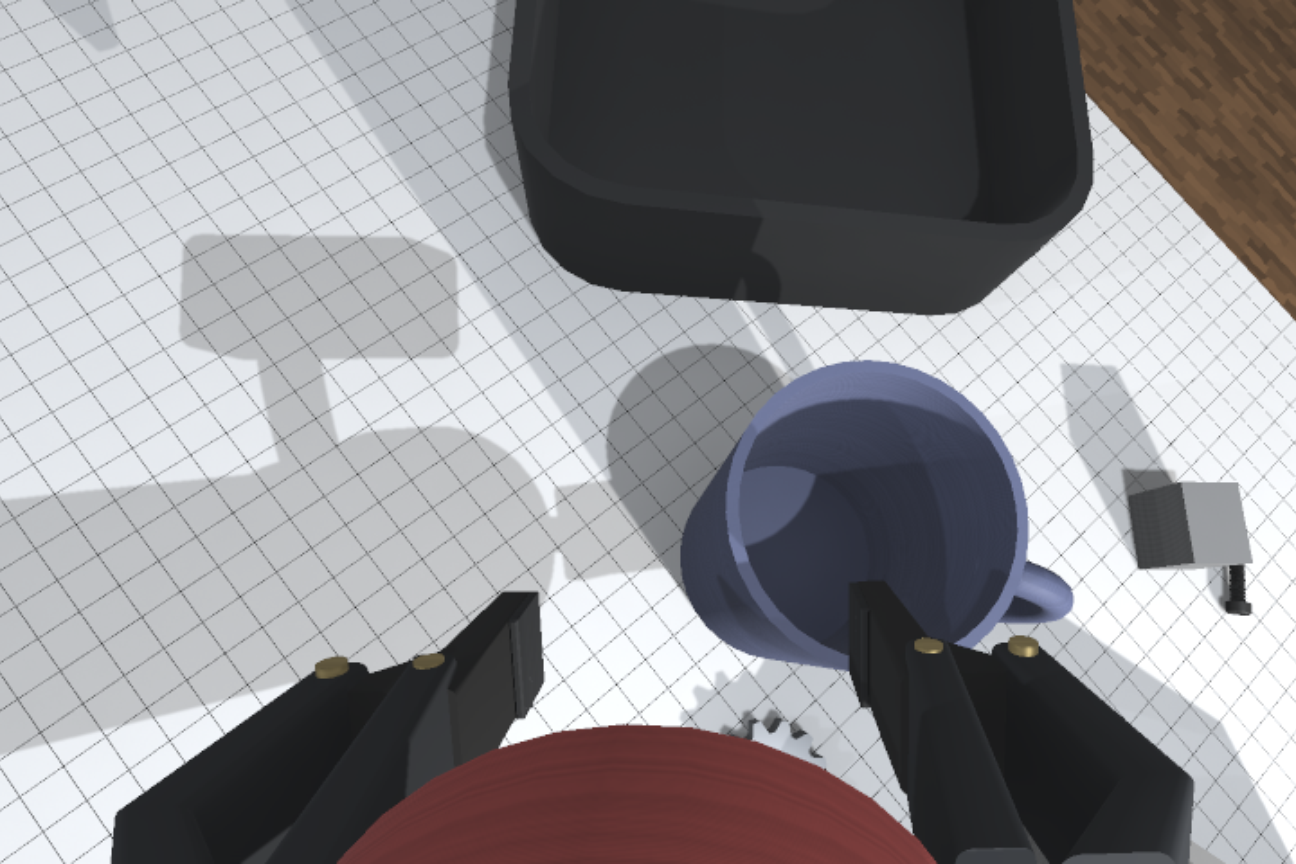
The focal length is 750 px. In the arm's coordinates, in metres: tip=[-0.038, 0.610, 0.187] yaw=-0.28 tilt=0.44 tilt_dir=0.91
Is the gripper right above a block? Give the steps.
Block: at (1188, 526)
Where the gripper would land: (659, 632)
Gap right in the image: about 0.199 m
Gap up in the image: about 0.033 m
Image right, in the arm's axes = (cos(yaw), sin(yaw)) = (cos(-0.28), sin(-0.28)) = (0.961, -0.276)
Image up, in the arm's axes = (-sin(yaw), cos(yaw)) = (0.276, 0.961)
Move = gap right * image right + gap up * image up = 0.199 * (0.961, -0.276) + 0.033 * (0.276, 0.961) = (0.200, -0.023) m
Goal = tip + move = (-0.038, 0.610) + (0.200, -0.023) = (0.162, 0.587) m
Distance to move = sqrt(0.200^2 + (-0.023)^2) = 0.201 m
Lined up (within 0.02 m)? 0.201 >= 0.02, so no
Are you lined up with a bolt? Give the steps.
Bolt: at (1237, 593)
Where the gripper would land: (659, 632)
Gap right in the image: about 0.238 m
Gap up in the image: about 0.009 m
Image right, in the arm's axes = (cos(yaw), sin(yaw)) = (cos(-0.28), sin(-0.28)) = (0.961, -0.276)
Image up, in the arm's axes = (-sin(yaw), cos(yaw)) = (0.276, 0.961)
Move = gap right * image right + gap up * image up = 0.238 * (0.961, -0.276) + 0.009 * (0.276, 0.961) = (0.231, -0.057) m
Goal = tip + move = (-0.038, 0.610) + (0.231, -0.057) = (0.193, 0.553) m
Distance to move = sqrt(0.231^2 + (-0.057)^2) = 0.238 m
Lined up (within 0.02 m)? 0.238 >= 0.02, so no
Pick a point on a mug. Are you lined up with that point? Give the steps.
Mug: at (863, 513)
Where the gripper would land: (659, 632)
Gap right in the image: about 0.076 m
Gap up in the image: about 0.042 m
Image right, in the arm's axes = (cos(yaw), sin(yaw)) = (cos(-0.28), sin(-0.28)) = (0.961, -0.276)
Image up, in the arm's axes = (-sin(yaw), cos(yaw)) = (0.276, 0.961)
Move = gap right * image right + gap up * image up = 0.076 * (0.961, -0.276) + 0.042 * (0.276, 0.961) = (0.085, 0.019) m
Goal = tip + move = (-0.038, 0.610) + (0.085, 0.019) = (0.047, 0.629) m
Distance to move = sqrt(0.085^2 + 0.019^2) = 0.087 m
Lined up (within 0.02 m)? 0.087 >= 0.02, so no
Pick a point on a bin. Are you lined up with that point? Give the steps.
Bin: at (800, 135)
Where the gripper would land: (659, 632)
Gap right in the image: about 0.063 m
Gap up in the image: about 0.213 m
Image right, in the arm's axes = (cos(yaw), sin(yaw)) = (cos(-0.28), sin(-0.28)) = (0.961, -0.276)
Image up, in the arm's axes = (-sin(yaw), cos(yaw)) = (0.276, 0.961)
Move = gap right * image right + gap up * image up = 0.063 * (0.961, -0.276) + 0.213 * (0.276, 0.961) = (0.119, 0.187) m
Goal = tip + move = (-0.038, 0.610) + (0.119, 0.187) = (0.081, 0.797) m
Distance to move = sqrt(0.119^2 + 0.187^2) = 0.222 m
Lined up (within 0.02 m)? 0.222 >= 0.02, so no
